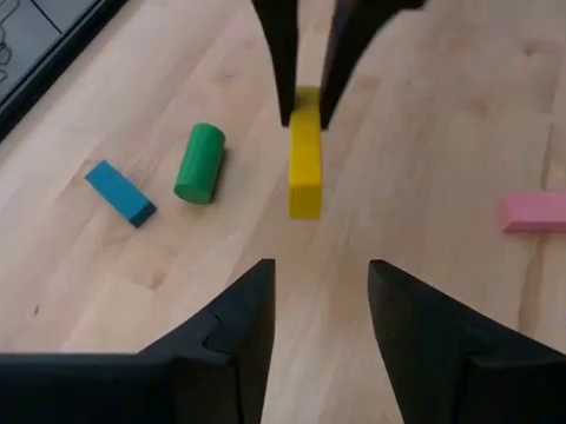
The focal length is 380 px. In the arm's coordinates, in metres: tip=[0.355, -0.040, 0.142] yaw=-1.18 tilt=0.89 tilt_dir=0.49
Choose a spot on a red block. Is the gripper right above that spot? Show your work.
Red block: pixel (560, 211)
Going straight down, the gripper lands at: (330, 368)
Error right in the image ≈ 0.155 m
Error up in the image ≈ 0.088 m
Image right, in the arm's axes = (cos(yaw), sin(yaw)) = (cos(-1.18), sin(-1.18)) = (0.381, -0.925)
Image up, in the arm's axes = (-sin(yaw), cos(yaw)) = (0.925, 0.381)
Move = error right × image right + error up × image up = 0.155 × (0.381, -0.925) + 0.088 × (0.925, 0.381) = (0.140, -0.110) m
New position = tip + move = (0.355, -0.040) + (0.140, -0.110) = (0.495, -0.150) m
Length of the move = √(0.140² + (-0.110)²) = 0.178 m
Lined up (within 0.02 m)? 0.178 ≥ 0.02, so no
